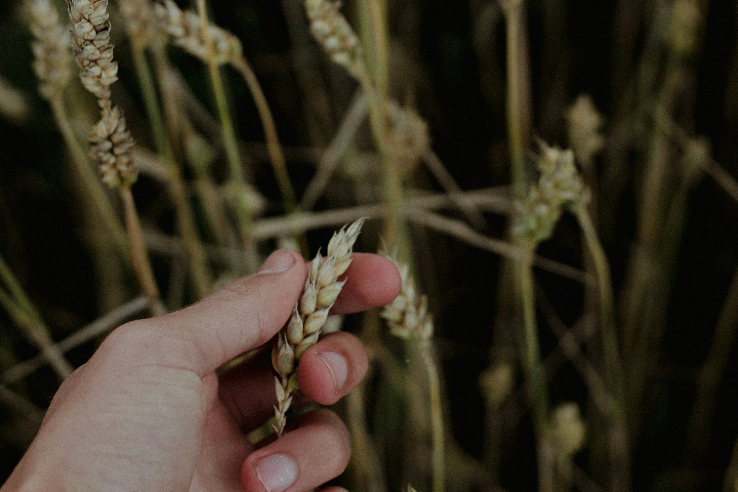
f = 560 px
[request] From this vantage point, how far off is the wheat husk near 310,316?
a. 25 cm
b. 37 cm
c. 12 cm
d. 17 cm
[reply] d
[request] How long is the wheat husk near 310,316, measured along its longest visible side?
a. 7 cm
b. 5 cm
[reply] a
